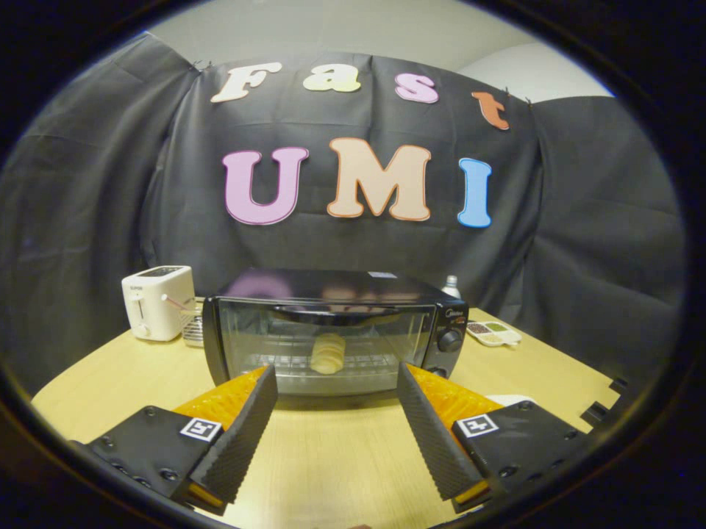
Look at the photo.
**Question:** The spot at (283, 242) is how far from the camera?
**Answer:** 75.9 centimetres

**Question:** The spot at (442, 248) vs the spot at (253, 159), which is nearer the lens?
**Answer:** The spot at (253, 159)

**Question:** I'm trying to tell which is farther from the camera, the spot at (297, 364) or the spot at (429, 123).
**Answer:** The spot at (429, 123)

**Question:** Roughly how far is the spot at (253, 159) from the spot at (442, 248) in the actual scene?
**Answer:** 75.4 centimetres

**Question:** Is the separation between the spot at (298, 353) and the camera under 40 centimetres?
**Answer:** Yes

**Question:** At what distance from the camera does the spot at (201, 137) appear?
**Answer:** 65.2 centimetres

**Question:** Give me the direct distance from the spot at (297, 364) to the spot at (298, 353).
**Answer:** 1.8 centimetres

